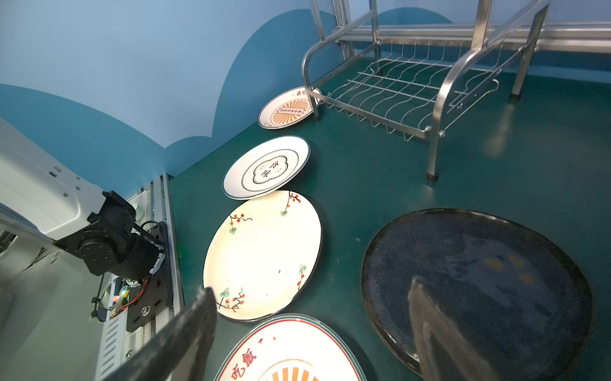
| sideways move to the black plate seen at <479, 280> | 18.1 cm to the right |
| jaw tips to the black plate seen at <479, 280> forward along the gripper's axis | 8.9 cm |
